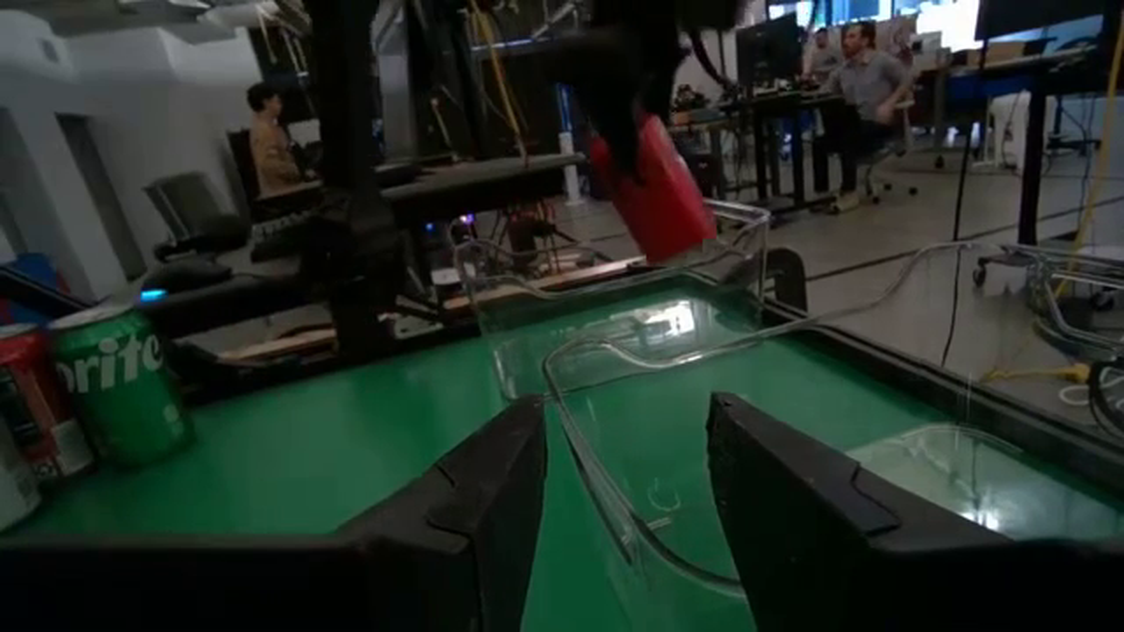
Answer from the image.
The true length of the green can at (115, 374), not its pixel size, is 12.7 cm.
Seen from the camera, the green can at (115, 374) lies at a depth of 42.5 cm.
